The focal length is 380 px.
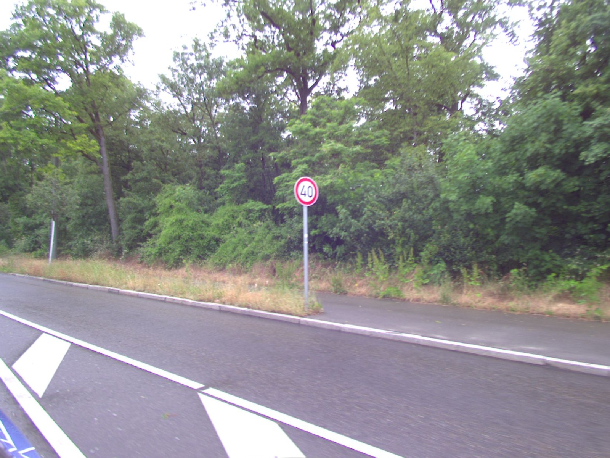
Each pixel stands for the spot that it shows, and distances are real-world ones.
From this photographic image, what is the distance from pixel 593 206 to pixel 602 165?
2005mm

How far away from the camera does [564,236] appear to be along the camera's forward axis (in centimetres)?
1096

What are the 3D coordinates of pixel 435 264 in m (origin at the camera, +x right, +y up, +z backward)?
(4.00, -1.06, -11.74)

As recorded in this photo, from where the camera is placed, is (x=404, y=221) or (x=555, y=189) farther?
(x=404, y=221)

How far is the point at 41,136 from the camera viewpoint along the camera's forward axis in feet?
72.6

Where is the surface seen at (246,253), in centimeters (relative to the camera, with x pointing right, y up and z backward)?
(-258, -103, -1671)

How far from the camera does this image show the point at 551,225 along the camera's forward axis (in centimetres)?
1045

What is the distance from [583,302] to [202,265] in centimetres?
1545

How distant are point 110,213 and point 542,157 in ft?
87.1

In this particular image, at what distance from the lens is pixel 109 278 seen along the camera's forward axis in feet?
41.4

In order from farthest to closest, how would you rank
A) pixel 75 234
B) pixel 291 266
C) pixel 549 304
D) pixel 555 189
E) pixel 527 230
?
pixel 75 234 > pixel 291 266 > pixel 527 230 > pixel 555 189 > pixel 549 304

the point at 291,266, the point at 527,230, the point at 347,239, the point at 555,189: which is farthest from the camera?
the point at 291,266

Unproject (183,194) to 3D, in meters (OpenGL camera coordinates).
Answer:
(-6.98, 1.94, -21.78)

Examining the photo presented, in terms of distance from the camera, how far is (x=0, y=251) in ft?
122

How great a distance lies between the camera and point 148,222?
2200 centimetres

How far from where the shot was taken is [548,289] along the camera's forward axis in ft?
33.9

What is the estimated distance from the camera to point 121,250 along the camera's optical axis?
88.1 ft

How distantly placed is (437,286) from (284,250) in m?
6.95

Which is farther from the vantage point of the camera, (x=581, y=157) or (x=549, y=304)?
(x=581, y=157)

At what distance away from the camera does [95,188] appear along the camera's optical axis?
30602 mm

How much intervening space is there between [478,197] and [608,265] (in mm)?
3420

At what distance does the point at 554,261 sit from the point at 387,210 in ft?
16.5

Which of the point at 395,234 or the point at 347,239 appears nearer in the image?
the point at 395,234
